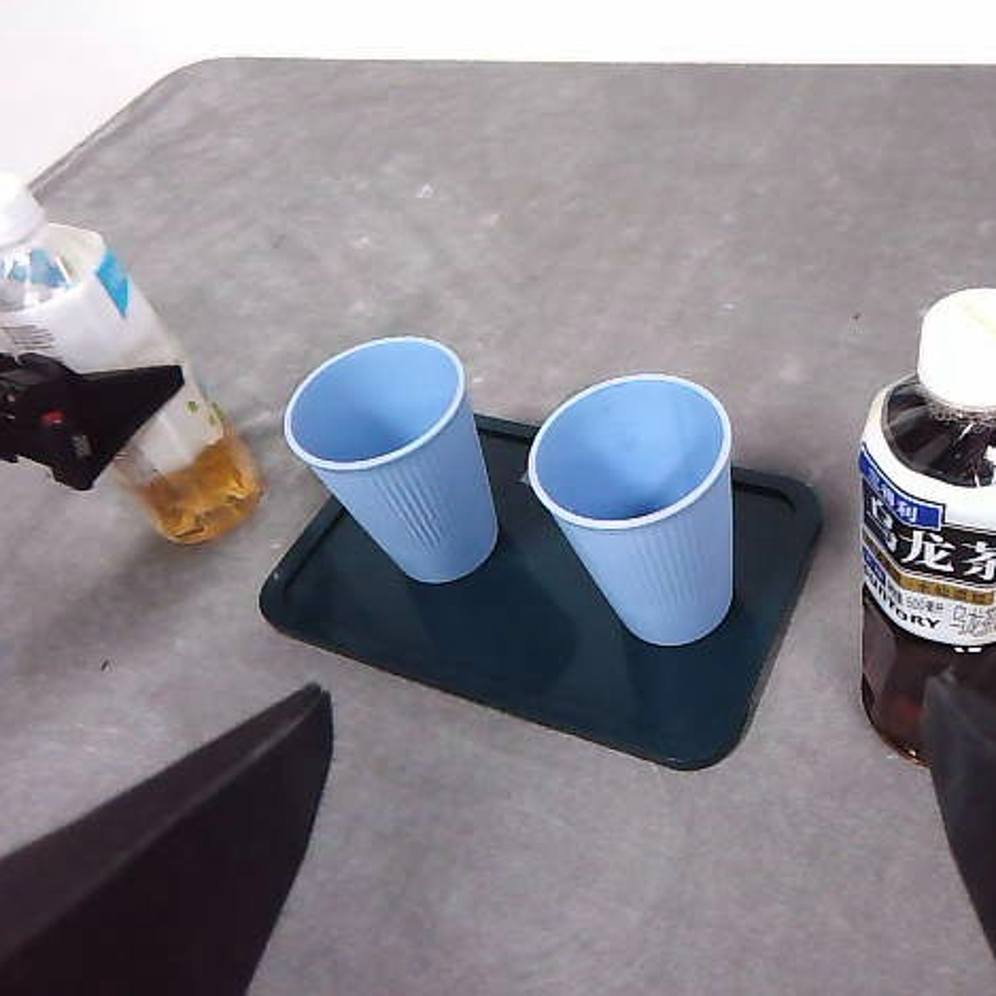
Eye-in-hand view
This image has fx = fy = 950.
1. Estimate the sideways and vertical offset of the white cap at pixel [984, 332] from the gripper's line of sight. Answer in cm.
right by 9.2cm; up by 1.8cm
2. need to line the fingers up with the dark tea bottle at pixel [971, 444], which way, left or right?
right
